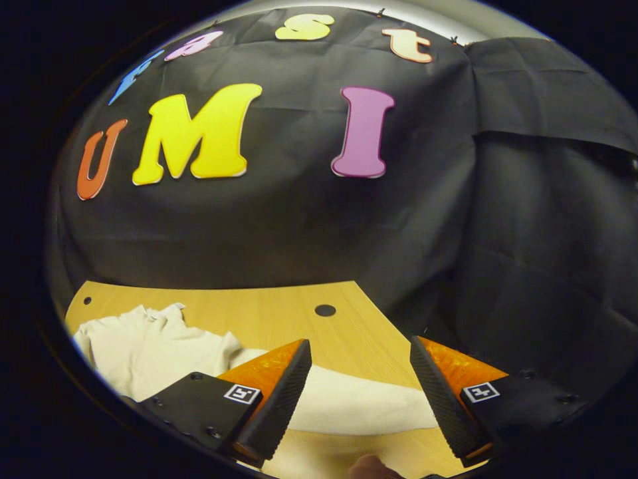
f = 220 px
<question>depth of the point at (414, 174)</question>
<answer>58.9 centimeters</answer>
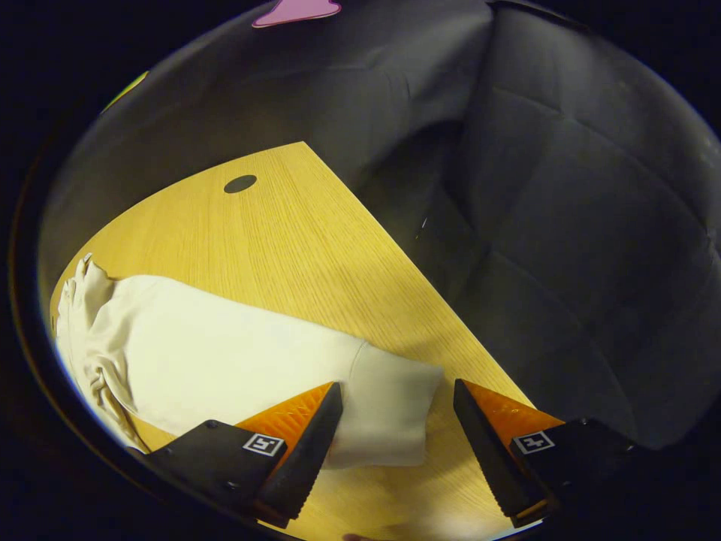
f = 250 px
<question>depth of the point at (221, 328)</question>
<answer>16.8 centimeters</answer>
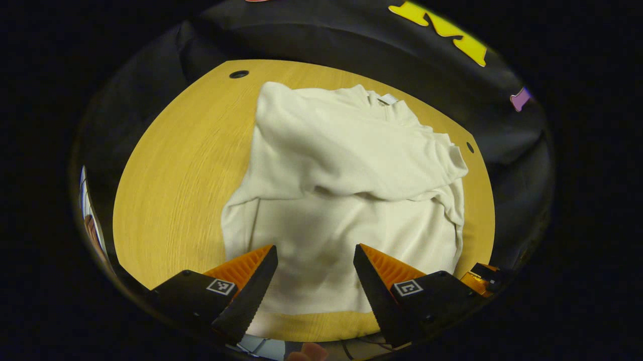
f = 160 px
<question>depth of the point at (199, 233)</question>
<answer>16.1 centimeters</answer>
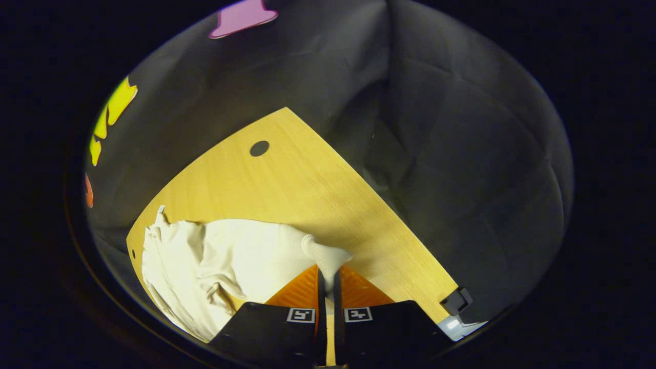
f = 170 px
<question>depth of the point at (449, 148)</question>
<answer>39.8 centimeters</answer>
